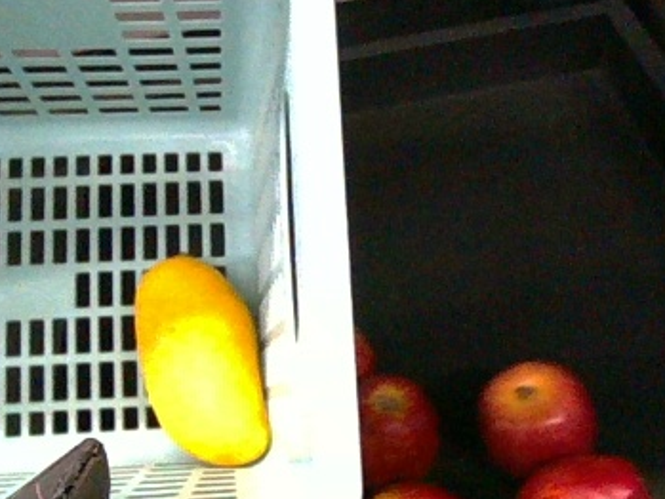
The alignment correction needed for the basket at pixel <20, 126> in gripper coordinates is 211 millimetres left and 66 millimetres down.
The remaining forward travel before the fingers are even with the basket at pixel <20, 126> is 369 millimetres.
